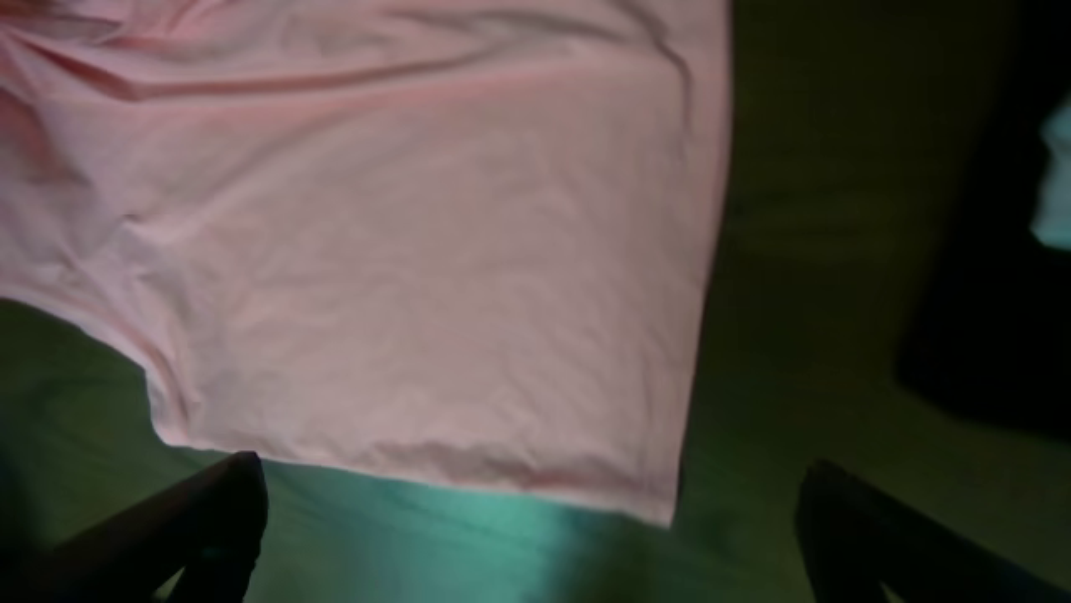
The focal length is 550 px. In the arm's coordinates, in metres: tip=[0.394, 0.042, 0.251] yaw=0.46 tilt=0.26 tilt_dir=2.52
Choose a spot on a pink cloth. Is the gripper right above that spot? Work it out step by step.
Pink cloth: pixel (362, 203)
Where the gripper would land: (584, 274)
Offset right in the picture ~ -0.150 m
Offset up in the picture ~ 0.043 m
Picture right, in the arm's axes = (cos(yaw), sin(yaw)) = (cos(0.46), sin(0.46)) = (0.896, 0.444)
Picture up, in the arm's axes = (-sin(yaw), cos(yaw)) = (-0.444, 0.896)
Move = offset right * picture right + offset up * picture up = -0.150 * (0.896, 0.444) + 0.043 * (-0.444, 0.896) = (-0.153, -0.028) m
Goal = tip + move = (0.394, 0.042) + (-0.153, -0.028) = (0.241, 0.014) m
Distance to move = sqrt((-0.153)**2 + (-0.028)**2) = 0.156 m
Lined up (within 0.02 m)? 0.156 >= 0.02, so no
